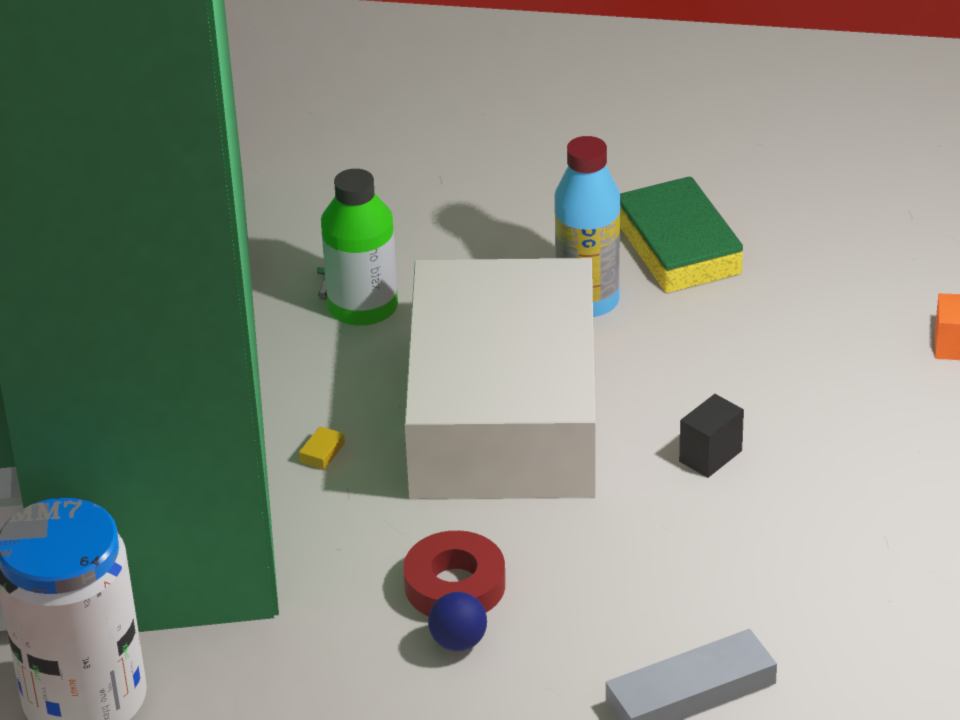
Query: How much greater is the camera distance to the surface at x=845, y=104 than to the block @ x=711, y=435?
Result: 1.2 feet
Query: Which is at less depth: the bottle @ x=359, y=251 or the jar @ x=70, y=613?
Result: The jar
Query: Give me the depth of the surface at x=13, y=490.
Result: 6.4 feet
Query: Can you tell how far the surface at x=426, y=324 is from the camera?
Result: 6.5 feet
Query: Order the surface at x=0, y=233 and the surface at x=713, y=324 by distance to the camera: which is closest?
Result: The surface at x=0, y=233
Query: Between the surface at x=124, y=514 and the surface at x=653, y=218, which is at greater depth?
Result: The surface at x=653, y=218
